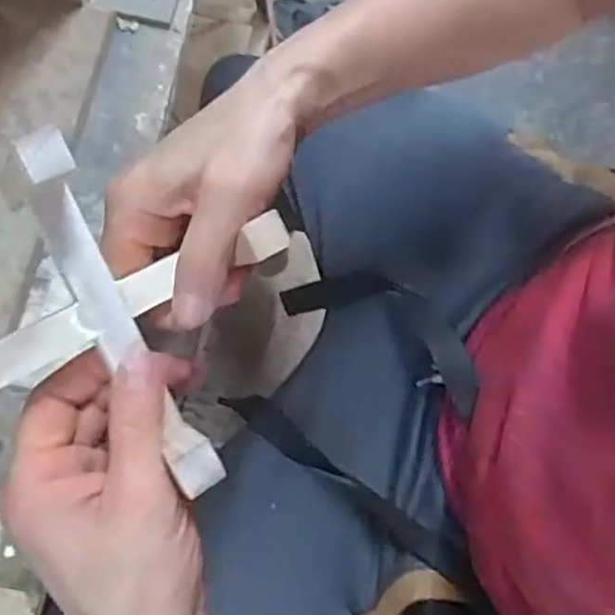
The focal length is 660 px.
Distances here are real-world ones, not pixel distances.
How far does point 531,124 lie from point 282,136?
1.061 m

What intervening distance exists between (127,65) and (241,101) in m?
0.302

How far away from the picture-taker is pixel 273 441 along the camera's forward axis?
0.547 metres

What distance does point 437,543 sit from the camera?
48.9 centimetres

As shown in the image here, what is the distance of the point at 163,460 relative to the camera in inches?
11.34

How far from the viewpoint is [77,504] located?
0.286m

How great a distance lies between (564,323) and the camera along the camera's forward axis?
0.358 meters

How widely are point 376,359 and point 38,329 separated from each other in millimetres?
323

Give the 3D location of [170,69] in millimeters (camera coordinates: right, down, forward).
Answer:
(-121, -211, 563)

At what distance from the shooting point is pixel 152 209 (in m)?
0.302

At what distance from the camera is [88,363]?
316 millimetres

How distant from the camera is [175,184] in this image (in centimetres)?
29.4

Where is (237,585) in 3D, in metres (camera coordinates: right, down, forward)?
(-0.053, 0.205, 0.524)

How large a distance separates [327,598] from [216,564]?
0.087 meters

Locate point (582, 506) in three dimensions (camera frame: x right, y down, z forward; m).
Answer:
(0.117, 0.083, 0.296)

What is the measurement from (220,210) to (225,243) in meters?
0.016

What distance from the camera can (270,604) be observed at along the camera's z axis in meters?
0.517
